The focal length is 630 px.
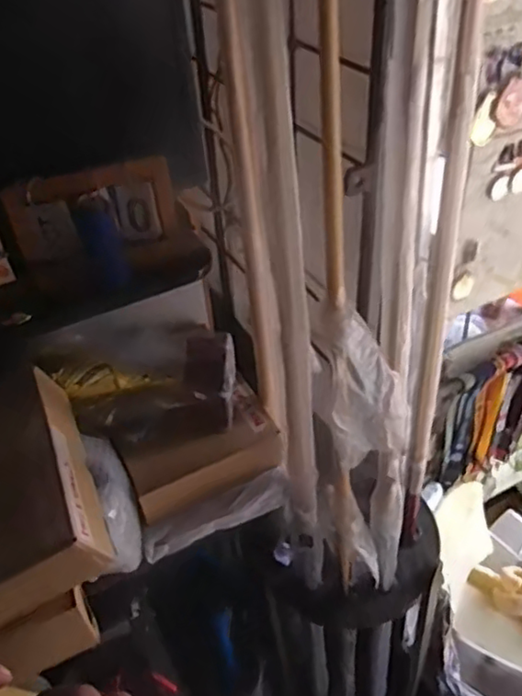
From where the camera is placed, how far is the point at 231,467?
2.701 ft

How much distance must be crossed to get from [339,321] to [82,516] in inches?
12.66

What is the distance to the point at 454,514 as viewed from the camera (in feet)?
4.421

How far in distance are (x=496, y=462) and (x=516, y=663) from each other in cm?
41.9

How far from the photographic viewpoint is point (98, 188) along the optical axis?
0.761 m

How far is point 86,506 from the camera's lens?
636mm

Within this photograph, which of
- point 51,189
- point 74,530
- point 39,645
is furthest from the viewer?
point 51,189

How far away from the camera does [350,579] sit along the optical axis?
94.4 cm

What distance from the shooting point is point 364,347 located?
645 mm

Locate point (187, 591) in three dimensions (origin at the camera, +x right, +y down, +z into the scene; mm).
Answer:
(-159, 524, 1307)

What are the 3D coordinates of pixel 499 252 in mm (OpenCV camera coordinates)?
(390, -152, 1057)

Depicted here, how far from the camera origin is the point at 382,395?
0.681 metres

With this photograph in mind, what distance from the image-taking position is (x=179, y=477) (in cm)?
81.5

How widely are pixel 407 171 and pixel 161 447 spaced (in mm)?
464

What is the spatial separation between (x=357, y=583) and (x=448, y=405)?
401 mm

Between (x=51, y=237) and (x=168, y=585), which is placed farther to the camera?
(x=168, y=585)

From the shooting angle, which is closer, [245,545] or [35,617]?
[35,617]

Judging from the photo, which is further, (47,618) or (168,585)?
(168,585)

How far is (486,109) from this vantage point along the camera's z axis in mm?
852

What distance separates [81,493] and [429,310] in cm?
45.4

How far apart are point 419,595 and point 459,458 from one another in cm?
39.8

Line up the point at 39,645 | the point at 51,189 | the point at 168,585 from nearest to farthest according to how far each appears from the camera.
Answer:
the point at 39,645
the point at 51,189
the point at 168,585

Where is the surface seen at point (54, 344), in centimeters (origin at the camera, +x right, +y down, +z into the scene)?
(-25.9, -0.2, 78.1)
